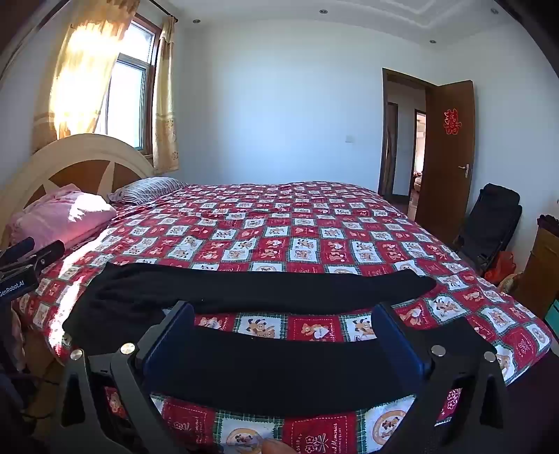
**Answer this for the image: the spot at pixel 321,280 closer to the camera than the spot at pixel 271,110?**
Yes

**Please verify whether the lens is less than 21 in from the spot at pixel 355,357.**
Yes

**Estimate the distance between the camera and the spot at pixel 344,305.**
15.9 in

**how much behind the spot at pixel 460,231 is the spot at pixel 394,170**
83.1 in

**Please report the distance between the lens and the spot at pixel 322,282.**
18.7 in

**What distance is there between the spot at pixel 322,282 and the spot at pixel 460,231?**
83.7 in

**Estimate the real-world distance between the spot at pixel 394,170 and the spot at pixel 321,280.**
166.9 in

